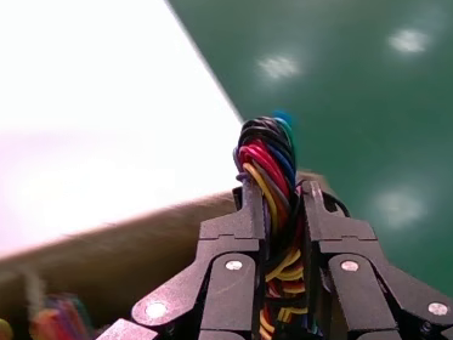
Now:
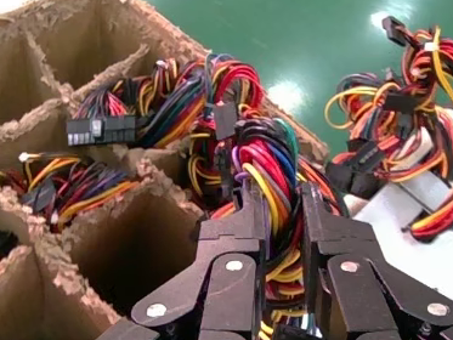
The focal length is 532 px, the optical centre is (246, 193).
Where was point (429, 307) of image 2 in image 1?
on the gripper
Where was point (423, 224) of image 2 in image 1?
out of view
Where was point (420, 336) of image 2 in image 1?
on the gripper
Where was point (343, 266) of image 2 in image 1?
on the gripper
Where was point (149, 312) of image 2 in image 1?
on the gripper
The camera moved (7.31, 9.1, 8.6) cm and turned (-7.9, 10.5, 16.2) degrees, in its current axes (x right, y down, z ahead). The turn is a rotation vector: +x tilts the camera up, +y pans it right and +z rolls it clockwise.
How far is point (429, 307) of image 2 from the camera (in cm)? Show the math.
Match in image 1: it moves with the camera, so can't triangulate
Depth by eye ≈ 10.5 cm
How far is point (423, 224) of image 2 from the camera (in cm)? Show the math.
Match in image 1: out of view, so can't triangulate
Depth by eye ≈ 34.6 cm
